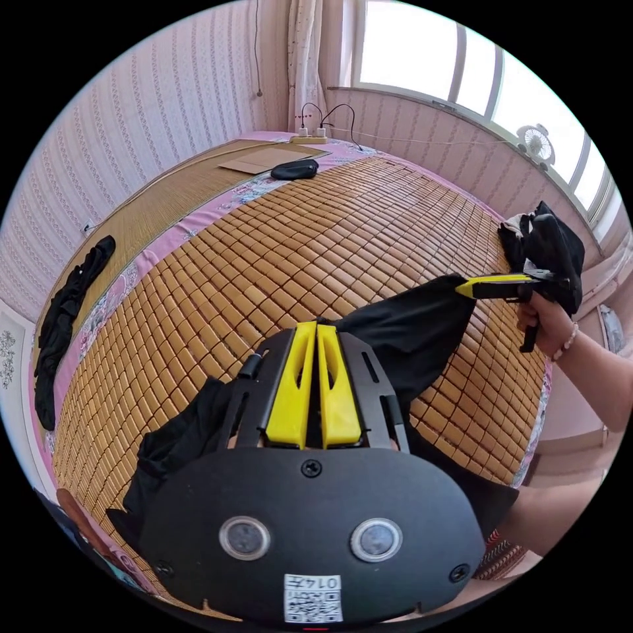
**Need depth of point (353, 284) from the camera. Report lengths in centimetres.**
32.9 centimeters

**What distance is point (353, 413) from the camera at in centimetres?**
6.8 centimeters

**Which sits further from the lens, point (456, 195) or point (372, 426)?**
Point (456, 195)

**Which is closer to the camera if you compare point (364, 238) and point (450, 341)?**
Point (450, 341)

